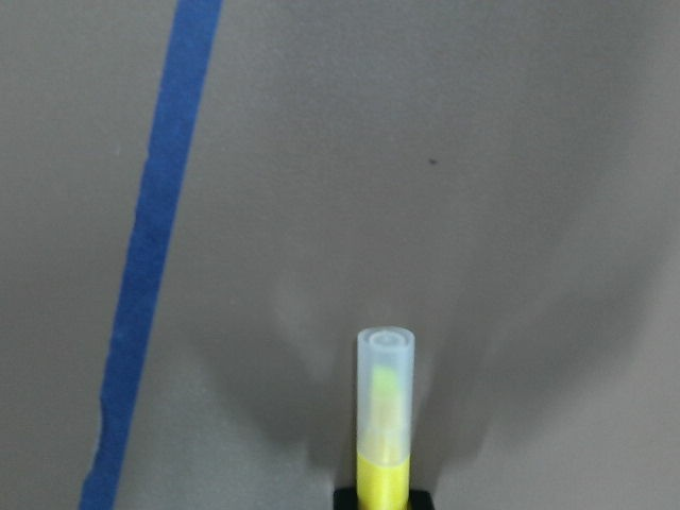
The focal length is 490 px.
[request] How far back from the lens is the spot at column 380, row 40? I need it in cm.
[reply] Somewhere near 12.6 cm.
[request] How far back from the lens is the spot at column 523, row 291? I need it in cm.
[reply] Somewhere near 14.4 cm.
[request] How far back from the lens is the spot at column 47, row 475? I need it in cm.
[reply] Somewhere near 15.5 cm.
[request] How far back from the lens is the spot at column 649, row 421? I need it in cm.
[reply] Somewhere near 15.6 cm.
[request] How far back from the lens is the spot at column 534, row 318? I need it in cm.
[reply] Somewhere near 14.6 cm.
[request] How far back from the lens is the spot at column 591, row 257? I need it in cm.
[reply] Somewhere near 14.2 cm.
